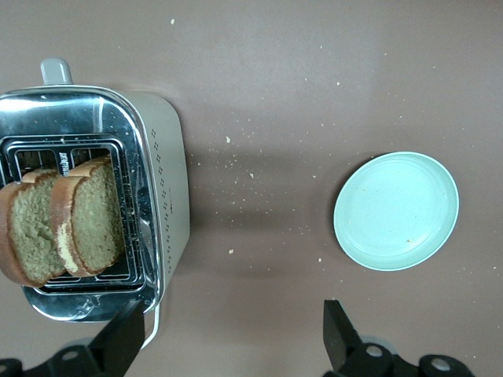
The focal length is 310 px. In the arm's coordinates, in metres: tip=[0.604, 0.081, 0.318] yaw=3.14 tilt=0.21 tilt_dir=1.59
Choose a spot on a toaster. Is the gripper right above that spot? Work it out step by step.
Toaster: pixel (60, 125)
Where the gripper would land: (245, 171)
Offset right in the image ≈ -0.162 m
Offset up in the image ≈ 0.089 m
Image right, in the arm's axes = (cos(yaw), sin(yaw)) = (cos(3.14), sin(3.14)) = (-1.000, 0.002)
Image up, in the arm's axes = (-sin(yaw), cos(yaw)) = (-0.002, -1.000)
Move = offset right · image right + offset up · image up = -0.162 · (-1.000, 0.002) + 0.089 · (-0.002, -1.000) = (0.162, -0.089) m
Target = tip + move = (0.604, 0.081) + (0.162, -0.089) = (0.766, -0.008) m
Distance to move = √(0.162² + (-0.089)²) = 0.185 m
Lined up (within 0.02 m)? 0.185 ≥ 0.02, so no
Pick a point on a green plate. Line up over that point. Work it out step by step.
Green plate: pixel (397, 207)
Where the gripper would land: (245, 171)
Offset right in the image ≈ 0.244 m
Offset up in the image ≈ -0.067 m
Image right, in the arm's axes = (cos(yaw), sin(yaw)) = (cos(3.14), sin(3.14)) = (-1.000, 0.002)
Image up, in the arm's axes = (-sin(yaw), cos(yaw)) = (-0.002, -1.000)
Move = offset right · image right + offset up · image up = 0.244 · (-1.000, 0.002) + (-0.067) · (-0.002, -1.000) = (-0.244, 0.067) m
Target = tip + move = (0.604, 0.081) + (-0.244, 0.067) = (0.360, 0.148) m
Distance to move = √((-0.244)² + 0.067²) = 0.253 m
Lined up before moving (within 0.02 m)? 0.253 ≥ 0.02, so no
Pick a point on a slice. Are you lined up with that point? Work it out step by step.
Slice: pixel (30, 261)
Where the gripper would land: (245, 171)
Offset right in the image ≈ -0.192 m
Offset up in the image ≈ -0.028 m
Image right, in the arm's axes = (cos(yaw), sin(yaw)) = (cos(3.14), sin(3.14)) = (-1.000, 0.002)
Image up, in the arm's axes = (-sin(yaw), cos(yaw)) = (-0.002, -1.000)
Move = offset right · image right + offset up · image up = -0.192 · (-1.000, 0.002) + (-0.028) · (-0.002, -1.000) = (0.192, 0.028) m
Target = tip + move = (0.604, 0.081) + (0.192, 0.028) = (0.796, 0.109) m
Distance to move = √(0.192² + 0.028²) = 0.194 m
Lined up (within 0.02 m)? 0.194 ≥ 0.02, so no
